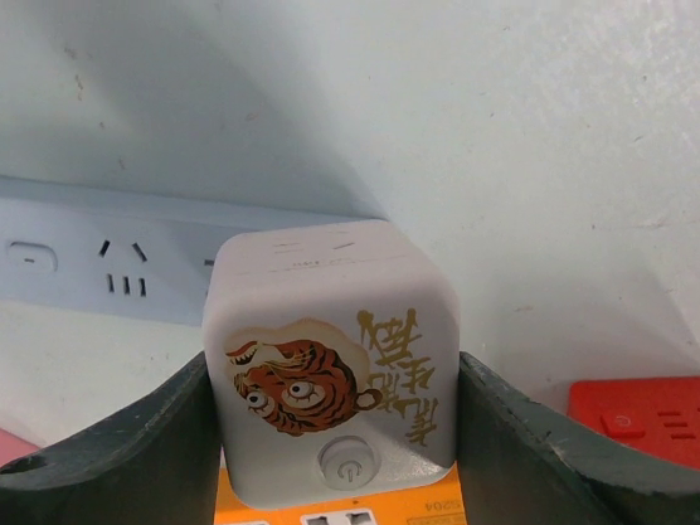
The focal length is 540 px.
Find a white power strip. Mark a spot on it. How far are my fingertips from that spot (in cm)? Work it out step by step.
Where the fingertips would meet: at (342, 367), depth ≈ 14.9 cm
White power strip: at (78, 248), depth ≈ 19.9 cm
Forward = object depth - fingertip depth = 19.9 - 14.9 = 5.0 cm
Right of the fingertips ≈ -9.7 cm
Down from the fingertips ≈ -3.8 cm
Distance = √(forward² + right² + down²) = √(5.0² + (-9.7)² + (-3.8)²) = 11.6 cm
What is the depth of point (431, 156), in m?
0.194
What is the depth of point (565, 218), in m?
0.198
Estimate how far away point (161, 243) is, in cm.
19.3
